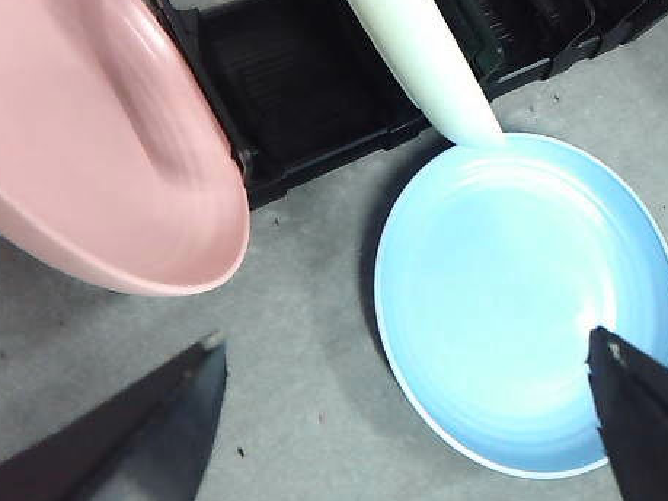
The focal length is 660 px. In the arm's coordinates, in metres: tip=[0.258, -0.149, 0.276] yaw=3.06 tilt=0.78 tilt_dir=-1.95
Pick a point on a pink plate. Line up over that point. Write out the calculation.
Pink plate: pixel (79, 136)
Where the gripper would land: (280, 421)
Offset right in the image ≈ -0.104 m
Offset up in the image ≈ 0.117 m
Image right, in the arm's axes = (cos(yaw), sin(yaw)) = (cos(3.06), sin(3.06)) = (-0.997, 0.082)
Image up, in the arm's axes = (-sin(yaw), cos(yaw)) = (-0.082, -0.997)
Move = offset right × image right + offset up × image up = -0.104 × (-0.997, 0.082) + 0.117 × (-0.082, -0.997) = (0.094, -0.125) m
New position = tip + move = (0.258, -0.149) + (0.094, -0.125) = (0.352, -0.274) m
Length of the move = √(0.094² + (-0.125)²) = 0.156 m
Lined up already (within 0.02 m)? 0.156 ≥ 0.02, so no
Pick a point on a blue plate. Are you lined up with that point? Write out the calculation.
Blue plate: pixel (518, 248)
Where the gripper would land: (280, 421)
Offset right in the image ≈ 0.144 m
Offset up in the image ≈ 0.104 m
Image right, in the arm's axes = (cos(yaw), sin(yaw)) = (cos(3.06), sin(3.06)) = (-0.997, 0.082)
Image up, in the arm's axes = (-sin(yaw), cos(yaw)) = (-0.082, -0.997)
Move = offset right × image right + offset up × image up = 0.144 × (-0.997, 0.082) + 0.104 × (-0.082, -0.997) = (-0.152, -0.092) m
New position = tip + move = (0.258, -0.149) + (-0.152, -0.092) = (0.106, -0.241) m
Length of the move = √((-0.152)² + (-0.092)²) = 0.178 m
Lined up (within 0.02 m)? 0.178 ≥ 0.02, so no
